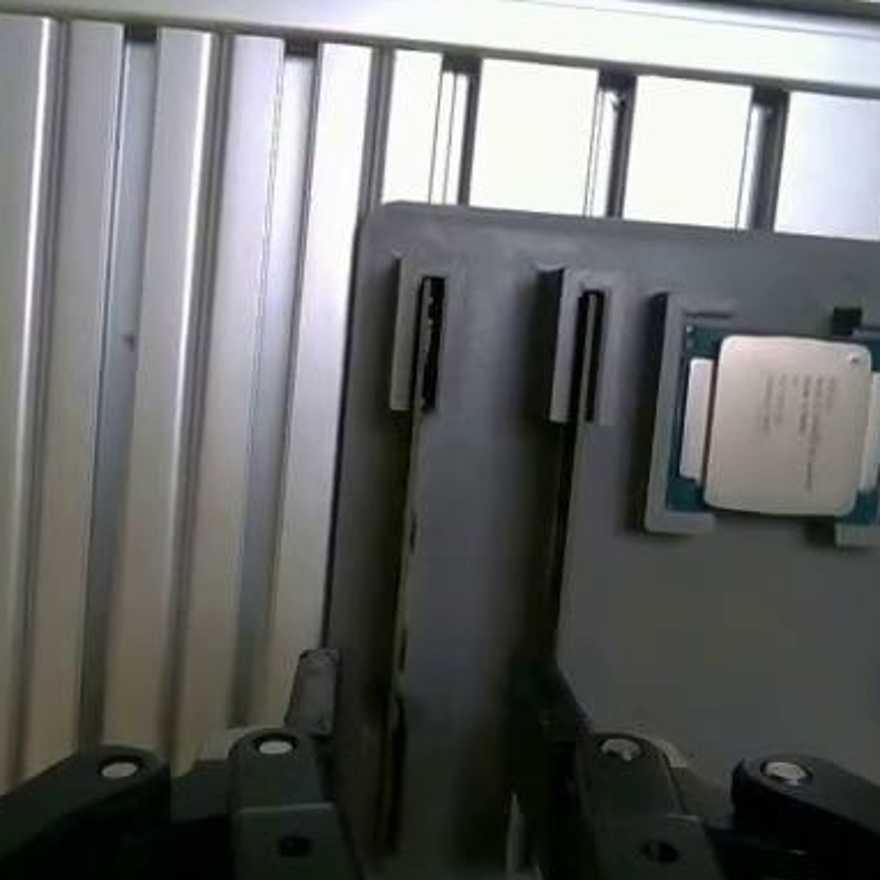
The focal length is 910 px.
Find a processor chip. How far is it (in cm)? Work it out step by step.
Pixel: (793, 397)
Opposite edges: (780, 515), (798, 339)
Span in the image = sqrt((798 - 780)^2 + (515 - 339)^2) = 177 px
Real span: about 4.2 cm
Depth = focal length * real span / span in the image = 910 * 4.2 / 177 = 21.6 cm
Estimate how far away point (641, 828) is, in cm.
8.8
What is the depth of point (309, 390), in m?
0.231
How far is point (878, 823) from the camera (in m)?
0.090
